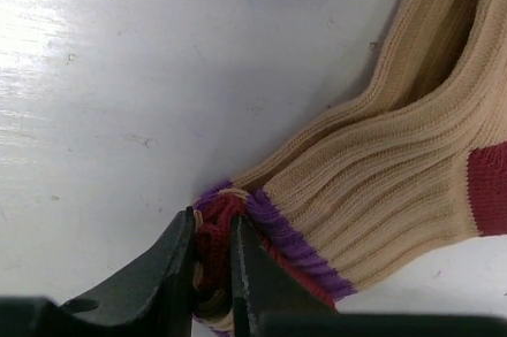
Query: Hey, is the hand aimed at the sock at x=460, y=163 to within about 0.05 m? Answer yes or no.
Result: no
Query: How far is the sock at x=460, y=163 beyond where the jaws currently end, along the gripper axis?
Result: approx. 0.020 m
